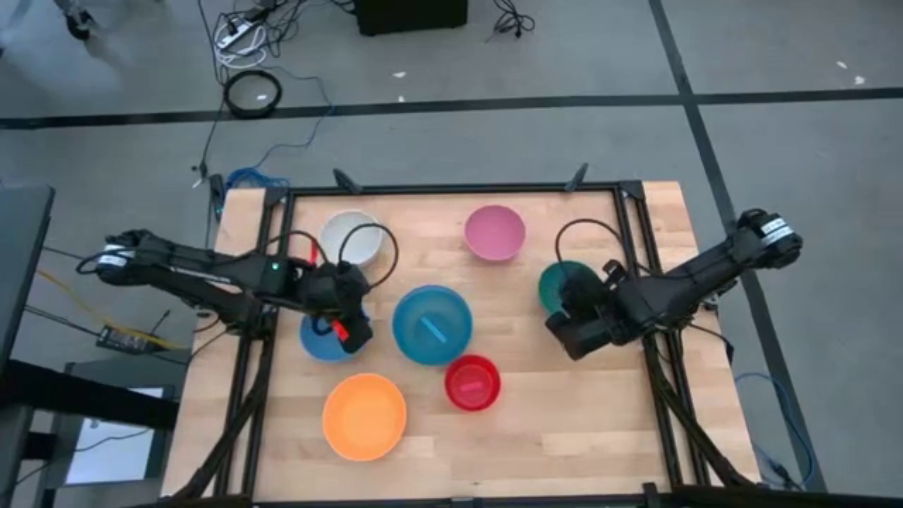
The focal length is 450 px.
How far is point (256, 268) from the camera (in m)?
0.70
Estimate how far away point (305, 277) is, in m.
0.73
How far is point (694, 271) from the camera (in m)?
0.67
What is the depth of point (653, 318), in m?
0.67
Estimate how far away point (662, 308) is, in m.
0.67
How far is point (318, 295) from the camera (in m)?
0.72
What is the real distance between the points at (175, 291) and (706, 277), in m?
0.87
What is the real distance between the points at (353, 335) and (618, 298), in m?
0.46
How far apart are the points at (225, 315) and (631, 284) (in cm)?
75.2
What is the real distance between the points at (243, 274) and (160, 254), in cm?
12.3
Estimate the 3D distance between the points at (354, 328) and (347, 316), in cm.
4.2
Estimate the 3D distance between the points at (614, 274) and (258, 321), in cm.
71.7
